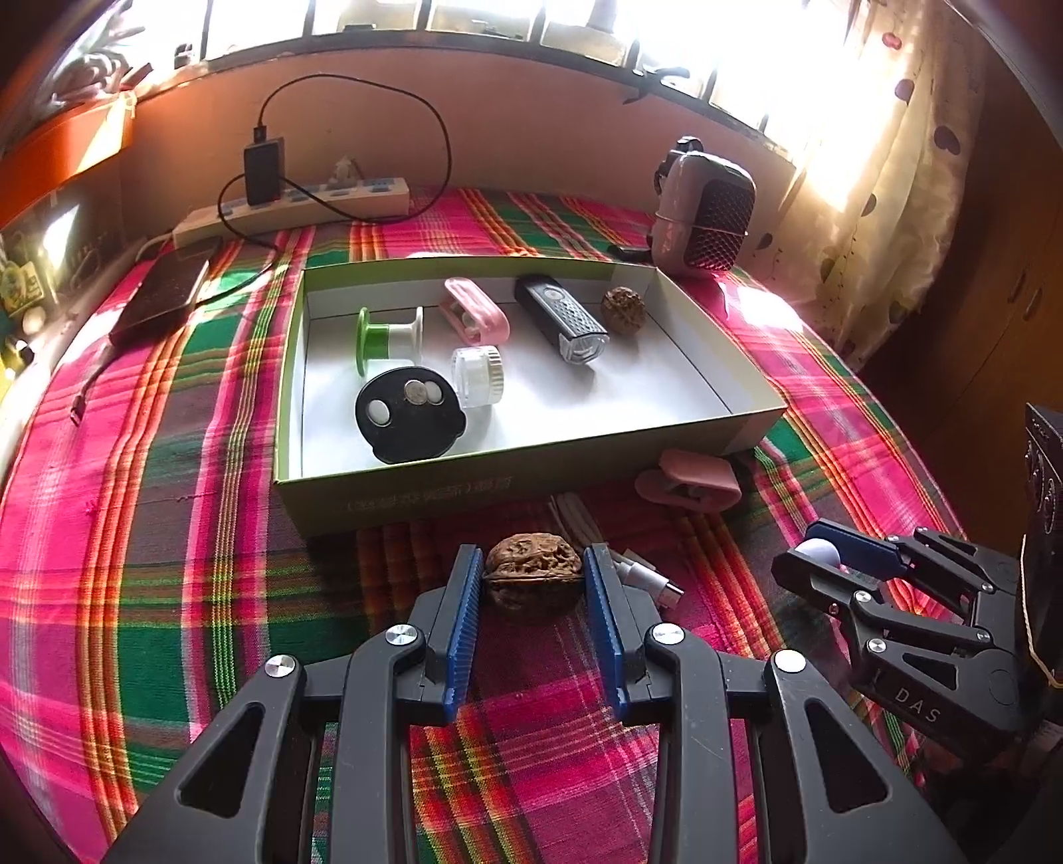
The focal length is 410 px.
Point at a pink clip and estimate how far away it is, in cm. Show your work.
Pixel: (478, 319)
Endpoints: (454, 328), (490, 298)
Apparent span = sqrt((490 - 454)^2 + (328 - 298)^2) = 47 px
Actual span ≈ 2.5 cm
Depth = focal length * actual span / apparent span = 410 * 2.5 / 47 = 21.8 cm
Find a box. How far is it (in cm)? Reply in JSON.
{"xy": [677, 382], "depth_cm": 24.1}
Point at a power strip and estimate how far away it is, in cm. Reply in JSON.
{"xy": [371, 199], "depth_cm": 32.2}
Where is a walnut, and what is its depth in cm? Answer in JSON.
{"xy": [622, 307], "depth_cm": 24.5}
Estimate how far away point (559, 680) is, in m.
0.122
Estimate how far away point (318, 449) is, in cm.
15.7
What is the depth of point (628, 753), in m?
0.108
